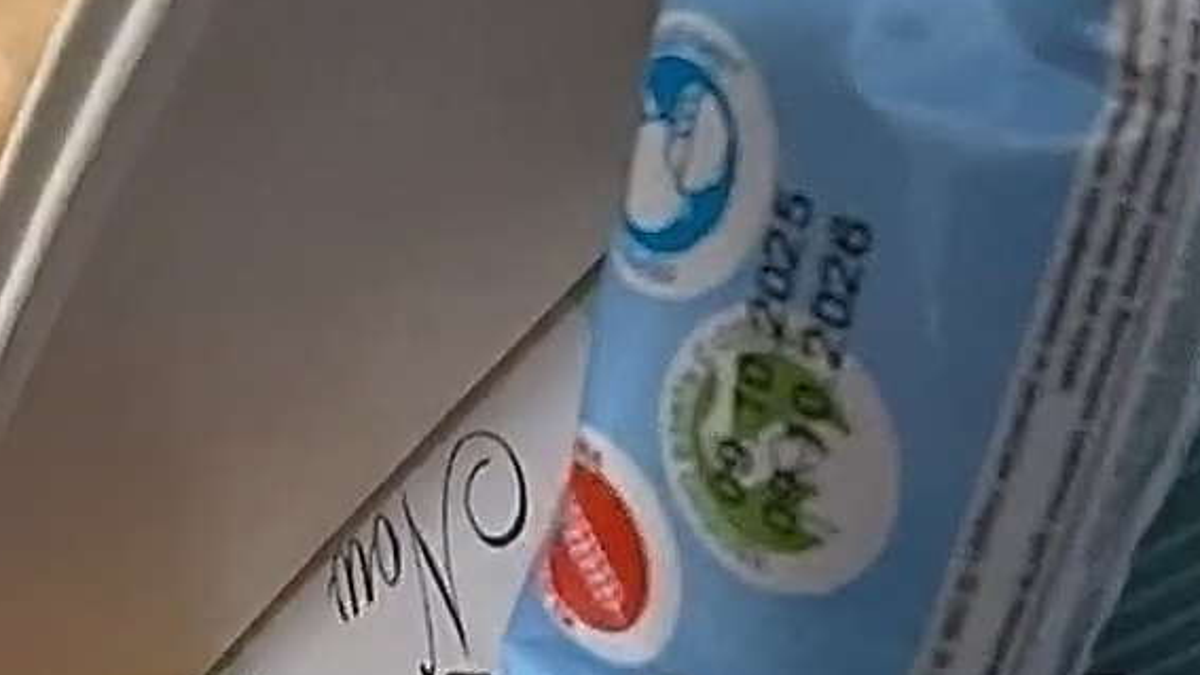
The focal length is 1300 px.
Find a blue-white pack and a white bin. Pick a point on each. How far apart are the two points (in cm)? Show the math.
Blue-white pack: pixel (972, 77), depth: about 6.9 cm
White bin: pixel (314, 155), depth: about 8.9 cm
Difference in the image plane: about 4.4 cm
Depth difference = 8.9 - 6.9 = 2.0 cm
Straight-line distance = sqrt(difference in the image plane^2 + depth difference^2) = sqrt(4.4^2 + 2.0^2) = 4.8 cm
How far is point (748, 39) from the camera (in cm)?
7.5
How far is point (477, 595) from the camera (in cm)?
18.3
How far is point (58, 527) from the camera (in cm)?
11.8
